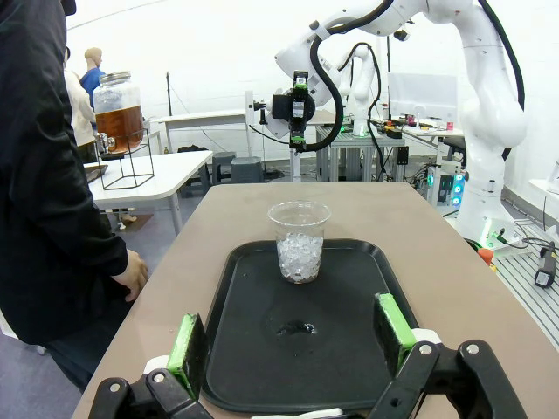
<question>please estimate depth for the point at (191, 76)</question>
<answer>372.8 centimetres</answer>
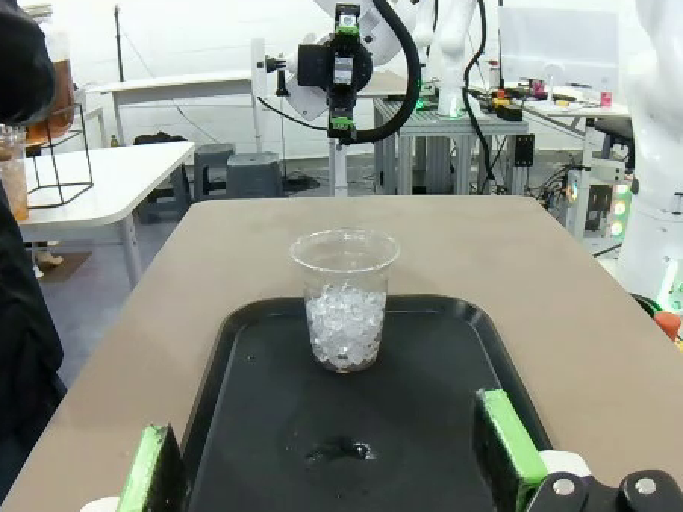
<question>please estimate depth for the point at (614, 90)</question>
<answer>220.1 centimetres</answer>
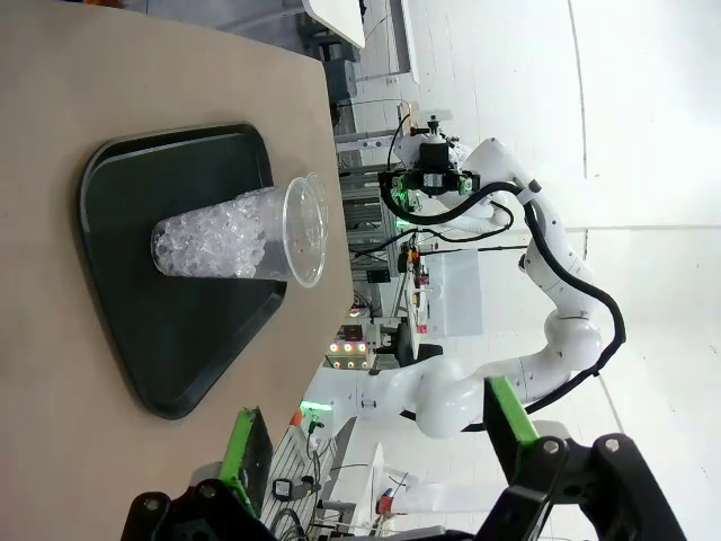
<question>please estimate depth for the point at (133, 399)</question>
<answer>31.2 centimetres</answer>
